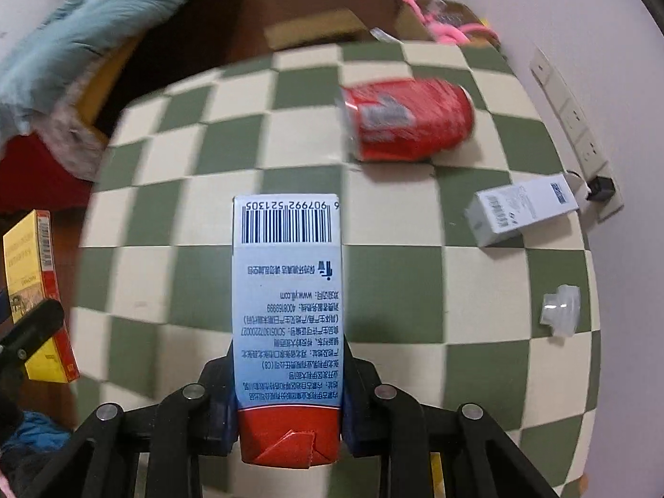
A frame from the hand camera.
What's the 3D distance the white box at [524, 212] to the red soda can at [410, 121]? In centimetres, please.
11 cm.
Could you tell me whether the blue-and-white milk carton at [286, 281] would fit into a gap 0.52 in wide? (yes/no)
No.
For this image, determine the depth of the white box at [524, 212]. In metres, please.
0.16 m.
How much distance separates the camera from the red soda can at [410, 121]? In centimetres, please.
18 cm.
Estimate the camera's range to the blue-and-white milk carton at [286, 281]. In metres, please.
0.08 m.
